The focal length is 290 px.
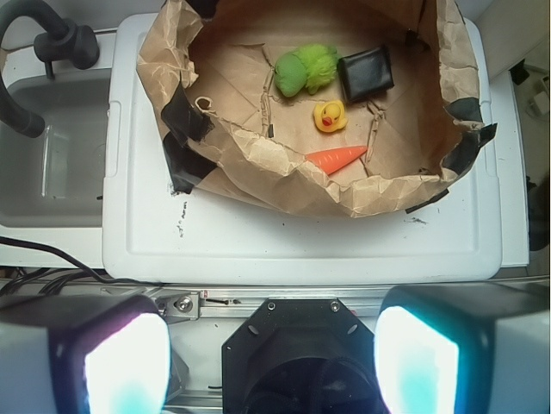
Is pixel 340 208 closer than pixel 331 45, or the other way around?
pixel 340 208

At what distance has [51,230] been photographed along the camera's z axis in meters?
0.308

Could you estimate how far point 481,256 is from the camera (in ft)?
0.936

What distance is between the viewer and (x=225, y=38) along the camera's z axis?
1.012 feet

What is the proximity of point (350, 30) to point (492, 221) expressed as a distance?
0.259 meters

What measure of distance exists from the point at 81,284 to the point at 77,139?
0.550 ft

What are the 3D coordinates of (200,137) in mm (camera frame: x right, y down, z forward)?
(-42, -50, 191)

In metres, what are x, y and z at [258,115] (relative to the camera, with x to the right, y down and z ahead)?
(-0.003, -0.103, 0.303)

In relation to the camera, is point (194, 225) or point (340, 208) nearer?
point (340, 208)

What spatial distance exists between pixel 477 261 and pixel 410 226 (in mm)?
83

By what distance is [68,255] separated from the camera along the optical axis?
0.992 ft

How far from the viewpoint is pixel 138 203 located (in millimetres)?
297

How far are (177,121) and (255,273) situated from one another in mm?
167

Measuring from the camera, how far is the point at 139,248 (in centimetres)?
29.3

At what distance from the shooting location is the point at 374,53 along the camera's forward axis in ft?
0.911

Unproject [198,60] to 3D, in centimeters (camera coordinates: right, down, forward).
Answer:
(-7.0, -16.6, 30.8)

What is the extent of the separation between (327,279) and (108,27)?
390 mm

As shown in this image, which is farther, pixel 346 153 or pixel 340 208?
pixel 346 153

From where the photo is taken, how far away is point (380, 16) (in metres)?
0.282

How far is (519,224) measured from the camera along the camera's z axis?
289mm

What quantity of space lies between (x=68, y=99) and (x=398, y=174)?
0.389 meters
